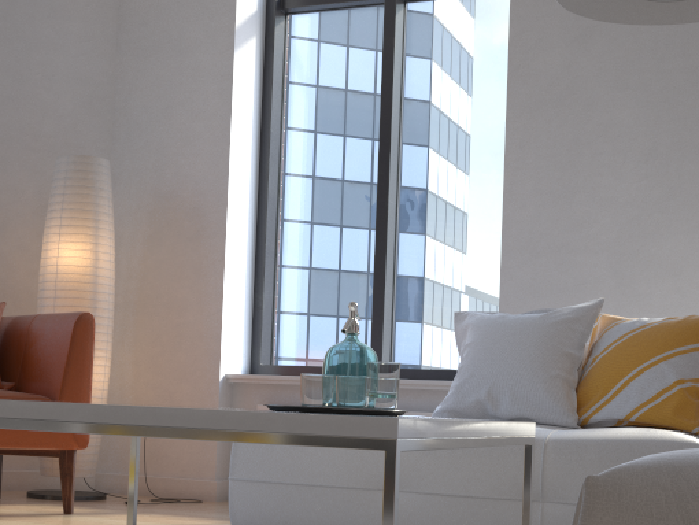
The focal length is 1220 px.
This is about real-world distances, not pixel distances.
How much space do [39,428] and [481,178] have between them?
3.95 meters

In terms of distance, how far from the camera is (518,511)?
3272 mm

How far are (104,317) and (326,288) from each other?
1175 mm

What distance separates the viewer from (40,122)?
5.86m

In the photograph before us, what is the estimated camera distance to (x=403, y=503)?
3381 mm

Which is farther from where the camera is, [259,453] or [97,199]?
[97,199]

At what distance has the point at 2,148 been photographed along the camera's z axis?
5.76 meters

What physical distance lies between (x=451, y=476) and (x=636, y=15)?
1.28m

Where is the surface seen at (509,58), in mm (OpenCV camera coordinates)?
(675, -867, 5373)

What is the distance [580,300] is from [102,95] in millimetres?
2538

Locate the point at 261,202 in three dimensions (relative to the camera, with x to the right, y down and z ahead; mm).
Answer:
(-440, -298, 6059)

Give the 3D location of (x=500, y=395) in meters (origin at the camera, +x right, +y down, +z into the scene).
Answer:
(0.49, 0.43, 3.96)

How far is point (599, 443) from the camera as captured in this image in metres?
3.25

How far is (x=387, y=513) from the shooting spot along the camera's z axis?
1888 mm

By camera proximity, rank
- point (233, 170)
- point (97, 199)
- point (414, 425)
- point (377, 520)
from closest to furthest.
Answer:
1. point (414, 425)
2. point (377, 520)
3. point (97, 199)
4. point (233, 170)

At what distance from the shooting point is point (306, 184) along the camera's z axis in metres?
6.13

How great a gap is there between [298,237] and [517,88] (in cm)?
138

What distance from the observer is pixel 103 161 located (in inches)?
217

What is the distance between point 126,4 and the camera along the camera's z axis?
607 cm

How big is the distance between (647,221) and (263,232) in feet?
6.17

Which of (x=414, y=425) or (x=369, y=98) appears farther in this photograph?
(x=369, y=98)

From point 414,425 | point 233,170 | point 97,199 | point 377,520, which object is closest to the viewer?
point 414,425

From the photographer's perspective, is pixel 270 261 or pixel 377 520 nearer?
pixel 377 520
